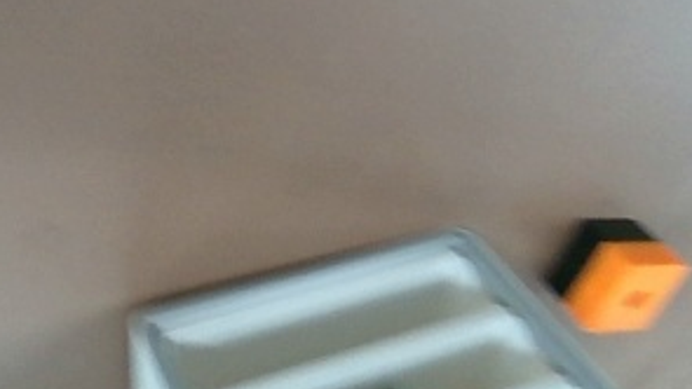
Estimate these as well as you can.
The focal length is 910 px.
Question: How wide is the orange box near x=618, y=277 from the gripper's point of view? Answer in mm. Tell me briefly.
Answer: The physical width of the orange box near x=618, y=277 comes out to 104 millimeters.

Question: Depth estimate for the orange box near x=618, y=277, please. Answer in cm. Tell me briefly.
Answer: Along the camera's viewing axis, the orange box near x=618, y=277 is 77.0 centimeters out.

